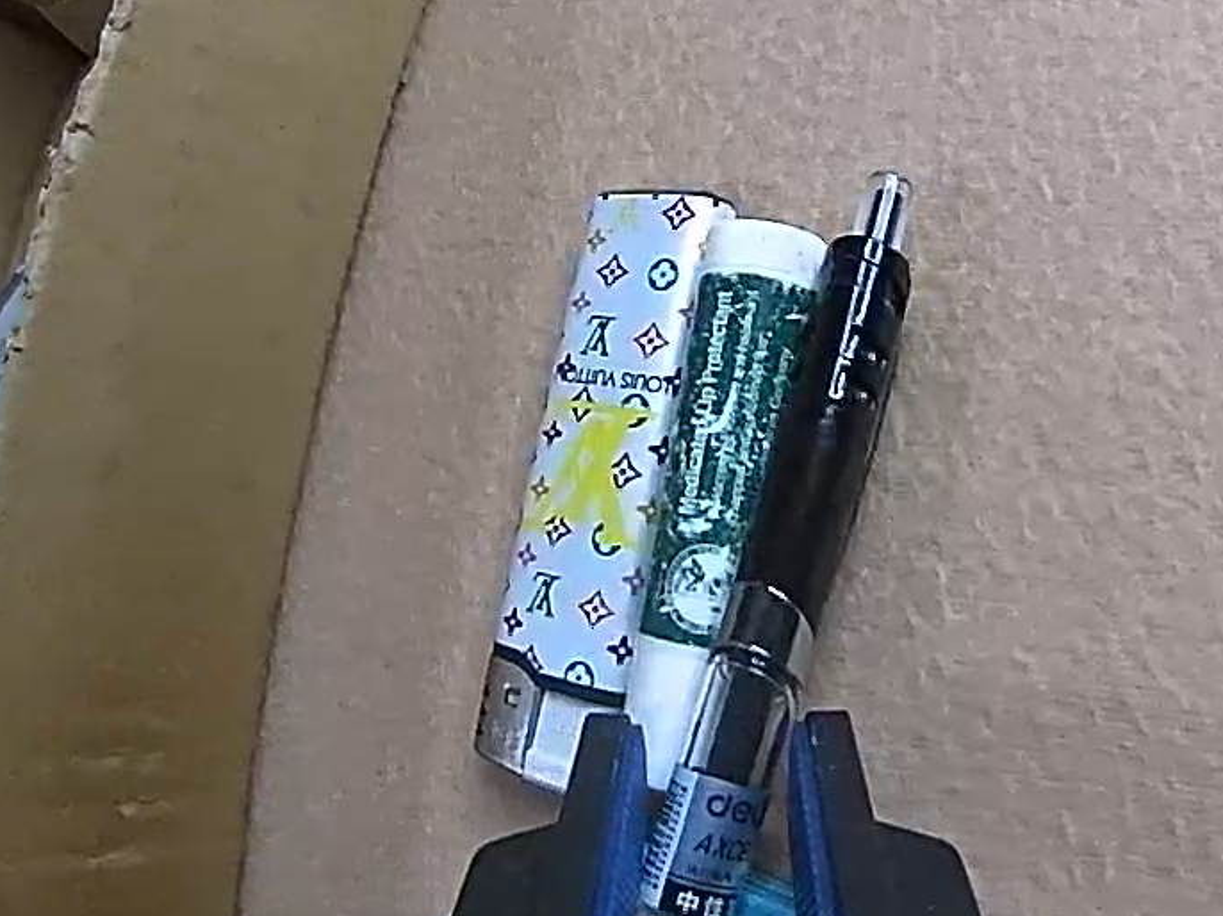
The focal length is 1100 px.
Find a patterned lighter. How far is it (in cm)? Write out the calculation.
Position in the image: (564, 644)
Edge pixels: (533, 782), (661, 191)
Size in pixels = sqrt((661 - 533)**2 + (782 - 191)**2) = 605 px
True size ~ 8.1 cm
Distance = focal length * true size / size in pixels = 1100 * 8.1 / 605 = 14.7 cm
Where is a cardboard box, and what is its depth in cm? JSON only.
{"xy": [138, 89], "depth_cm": 13.7}
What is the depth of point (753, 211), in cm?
15.1
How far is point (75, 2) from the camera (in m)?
0.241
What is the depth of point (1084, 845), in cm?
11.4
